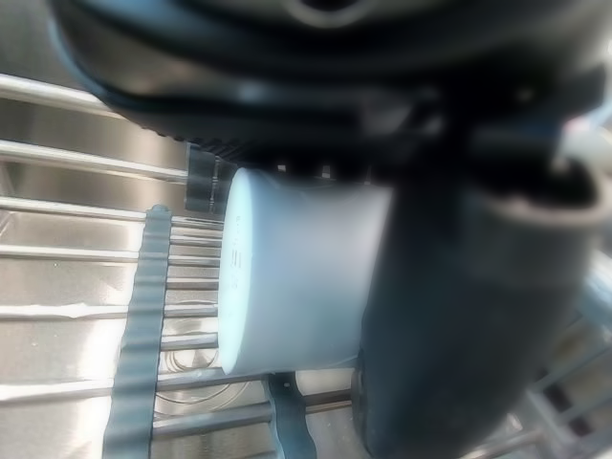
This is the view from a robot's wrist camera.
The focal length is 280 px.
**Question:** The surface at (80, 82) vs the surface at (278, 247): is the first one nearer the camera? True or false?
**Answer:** True.

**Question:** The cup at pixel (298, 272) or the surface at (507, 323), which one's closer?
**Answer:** The surface at (507, 323).

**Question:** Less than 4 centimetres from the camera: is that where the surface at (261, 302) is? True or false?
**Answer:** False.

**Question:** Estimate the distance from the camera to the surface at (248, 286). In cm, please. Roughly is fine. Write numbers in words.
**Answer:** Eight centimetres.

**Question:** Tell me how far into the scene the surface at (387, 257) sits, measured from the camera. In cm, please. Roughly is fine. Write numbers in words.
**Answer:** Six centimetres.

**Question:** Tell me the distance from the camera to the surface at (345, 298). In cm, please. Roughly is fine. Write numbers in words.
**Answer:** Eight centimetres.

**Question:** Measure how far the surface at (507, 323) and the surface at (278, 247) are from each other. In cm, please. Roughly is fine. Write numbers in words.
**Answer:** Five centimetres.

